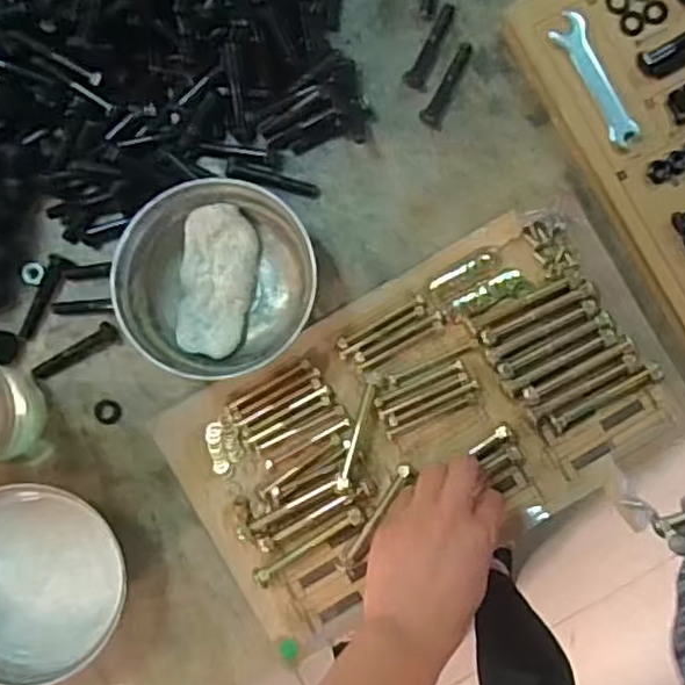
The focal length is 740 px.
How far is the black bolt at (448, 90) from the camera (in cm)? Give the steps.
Edges: (464, 43), (427, 126)
Real size across the view ≈ 7.4 cm
Apparent size = √((464 - 427)² + (126 - 43)²) = 91 px
Depth = focal length · real size / apparent size = 740 · 7.4 / 91 = 60.2 cm
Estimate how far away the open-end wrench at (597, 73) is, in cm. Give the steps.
Edges: (562, 14), (637, 139)
Real size across the view ≈ 11.4 cm
Apparent size = √((637 - 562)² + (139 - 14)²) = 146 px
Depth = focal length · real size / apparent size = 740 · 11.4 / 146 = 57.8 cm
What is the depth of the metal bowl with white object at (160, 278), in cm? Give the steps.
Edges: (110, 280), (319, 280)
Real size across the view ≈ 16.0 cm
Apparent size = 319 - 110 = 209 px
Depth = focal length · real size / apparent size = 740 · 16.0 / 209 = 56.7 cm
